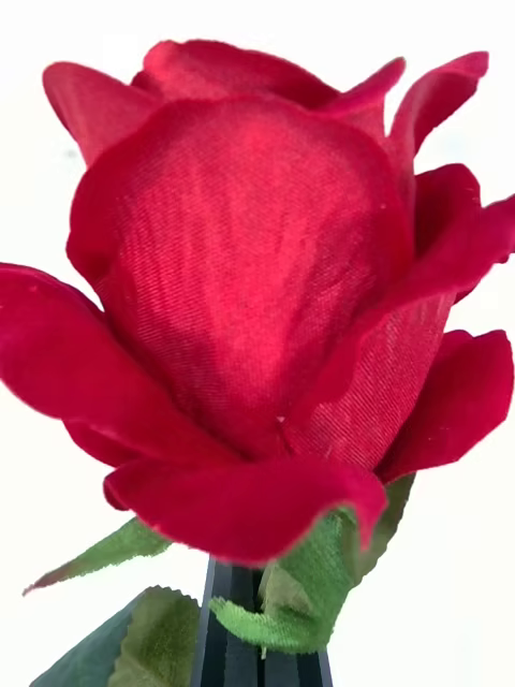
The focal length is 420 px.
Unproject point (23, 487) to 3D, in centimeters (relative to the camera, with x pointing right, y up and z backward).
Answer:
(-13.7, -8.6, -25.1)

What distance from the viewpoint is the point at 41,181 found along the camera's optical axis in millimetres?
243

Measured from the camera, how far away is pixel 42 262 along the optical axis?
0.24 meters

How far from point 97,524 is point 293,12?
32.3 cm

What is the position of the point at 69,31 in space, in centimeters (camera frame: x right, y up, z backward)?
(-10.5, 18.0, -24.0)

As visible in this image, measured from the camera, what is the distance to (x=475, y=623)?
249mm

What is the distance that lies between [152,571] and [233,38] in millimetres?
318

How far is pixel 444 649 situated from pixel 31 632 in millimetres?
250

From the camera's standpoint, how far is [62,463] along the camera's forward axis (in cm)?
24.9

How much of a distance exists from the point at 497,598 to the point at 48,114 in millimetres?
386

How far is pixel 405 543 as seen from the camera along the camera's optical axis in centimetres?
25.2

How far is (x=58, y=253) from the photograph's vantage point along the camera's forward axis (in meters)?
0.24

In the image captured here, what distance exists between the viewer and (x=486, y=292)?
25.2cm

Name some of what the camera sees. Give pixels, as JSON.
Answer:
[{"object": "red rose", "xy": [258, 301]}]

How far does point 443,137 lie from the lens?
246mm
